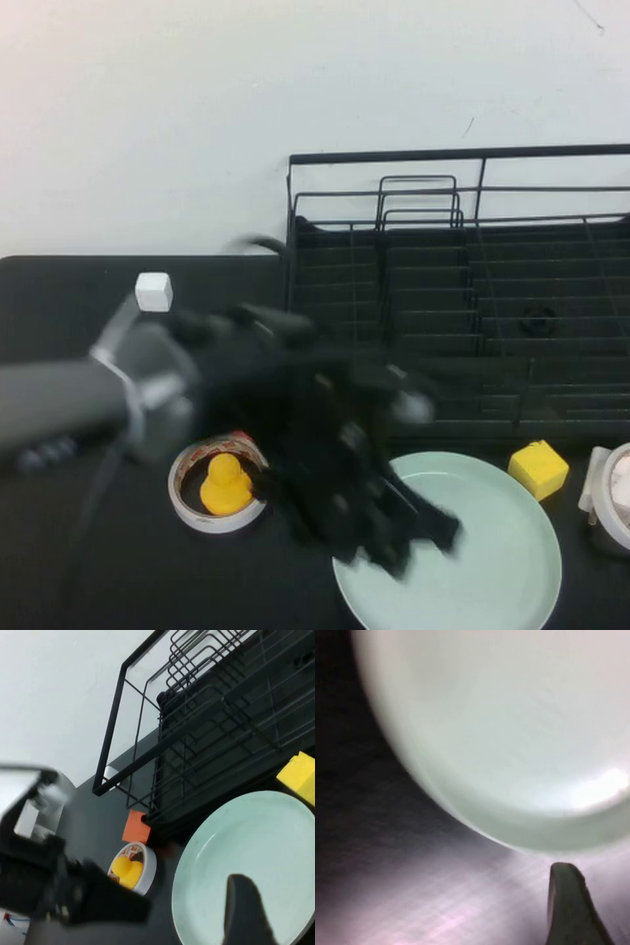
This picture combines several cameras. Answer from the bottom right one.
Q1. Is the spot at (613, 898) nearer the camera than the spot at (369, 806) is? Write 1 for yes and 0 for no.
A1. 0

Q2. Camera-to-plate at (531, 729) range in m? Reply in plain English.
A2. From the viewpoint of this photo, the plate at (531, 729) is 0.226 meters away.

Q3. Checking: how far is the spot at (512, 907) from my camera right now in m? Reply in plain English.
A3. Looking through the camera, the spot at (512, 907) is about 0.248 meters away.

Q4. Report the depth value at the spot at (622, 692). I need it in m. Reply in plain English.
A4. The camera depth at the spot at (622, 692) is 0.234 meters.

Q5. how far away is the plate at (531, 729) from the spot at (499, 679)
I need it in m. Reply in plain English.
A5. In the real scene, the spot at (499, 679) and the plate at (531, 729) are separated by 0.033 meters, point to point.

